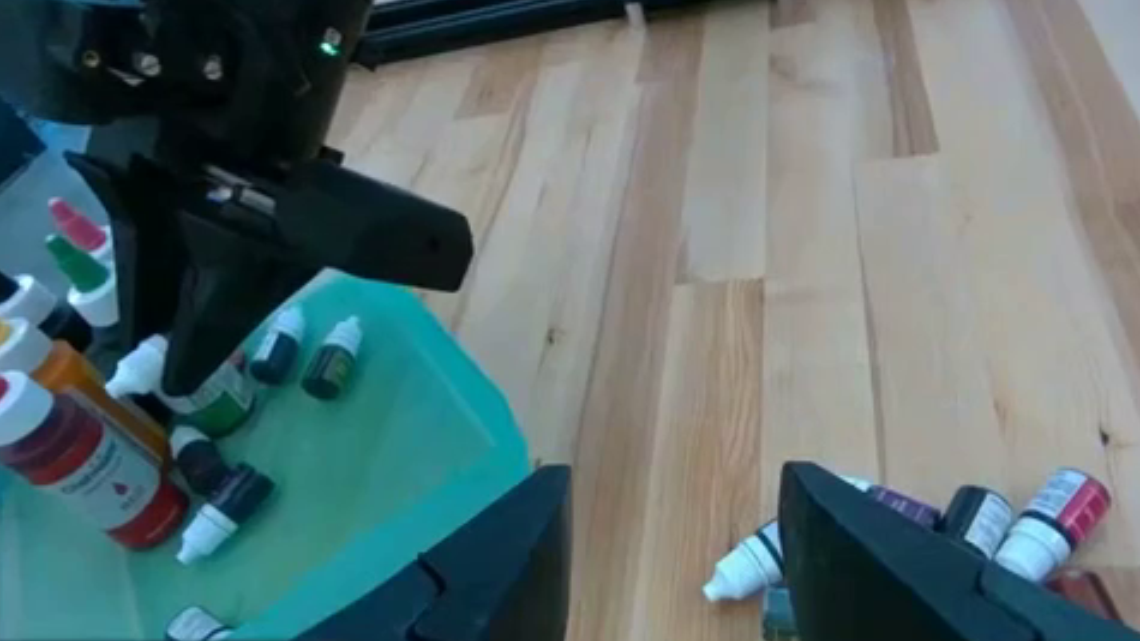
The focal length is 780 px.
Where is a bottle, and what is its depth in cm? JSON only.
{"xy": [58, 445], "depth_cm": 30.8}
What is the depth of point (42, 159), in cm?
283.9
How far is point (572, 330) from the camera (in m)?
0.379
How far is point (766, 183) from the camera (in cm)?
41.1
